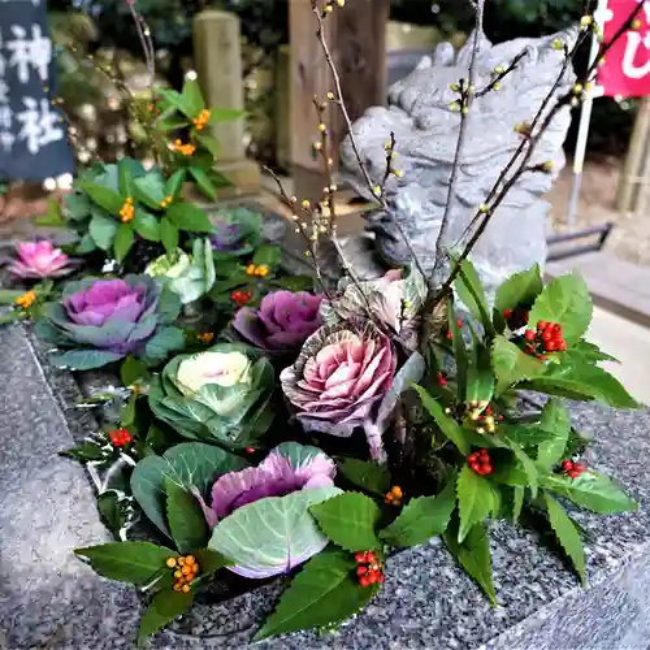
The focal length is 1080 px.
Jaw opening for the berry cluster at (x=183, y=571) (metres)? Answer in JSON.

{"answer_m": 0.026}

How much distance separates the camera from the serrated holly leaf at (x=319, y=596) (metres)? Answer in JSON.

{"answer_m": 0.814}

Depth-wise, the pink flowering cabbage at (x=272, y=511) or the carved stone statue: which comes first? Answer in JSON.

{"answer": "pink flowering cabbage"}

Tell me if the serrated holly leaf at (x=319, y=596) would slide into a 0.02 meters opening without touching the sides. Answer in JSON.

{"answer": false}

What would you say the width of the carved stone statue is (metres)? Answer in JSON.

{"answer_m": 0.276}

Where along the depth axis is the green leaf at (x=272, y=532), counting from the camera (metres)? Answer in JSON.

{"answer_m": 0.823}

